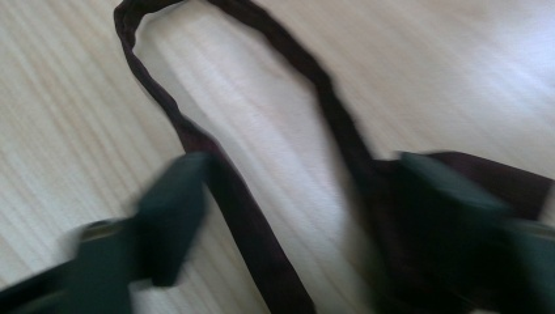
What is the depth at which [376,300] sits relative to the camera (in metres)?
0.09

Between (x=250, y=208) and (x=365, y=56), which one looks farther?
(x=365, y=56)

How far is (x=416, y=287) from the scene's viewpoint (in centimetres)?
8.6

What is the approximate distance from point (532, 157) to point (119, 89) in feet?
0.56

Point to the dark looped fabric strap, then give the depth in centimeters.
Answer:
[229, 183], 9.7 centimeters

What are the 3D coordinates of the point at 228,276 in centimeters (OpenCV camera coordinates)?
(-1.7, 4.2, 10.0)

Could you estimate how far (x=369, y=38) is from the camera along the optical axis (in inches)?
5.01

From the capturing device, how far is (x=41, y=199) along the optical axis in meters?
0.10

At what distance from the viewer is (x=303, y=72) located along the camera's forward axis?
121 mm

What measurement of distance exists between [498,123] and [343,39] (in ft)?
0.24

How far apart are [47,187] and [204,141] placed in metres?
0.06

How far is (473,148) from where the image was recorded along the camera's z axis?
0.378ft

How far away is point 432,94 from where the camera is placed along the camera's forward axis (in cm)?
12.1

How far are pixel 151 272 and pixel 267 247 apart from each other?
40 millimetres

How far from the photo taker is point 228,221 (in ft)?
0.30

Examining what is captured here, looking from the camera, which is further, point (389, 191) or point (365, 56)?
point (365, 56)

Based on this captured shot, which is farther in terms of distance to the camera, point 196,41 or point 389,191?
point 196,41

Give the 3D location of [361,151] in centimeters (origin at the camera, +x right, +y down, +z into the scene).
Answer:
(3.4, -0.2, 11.3)
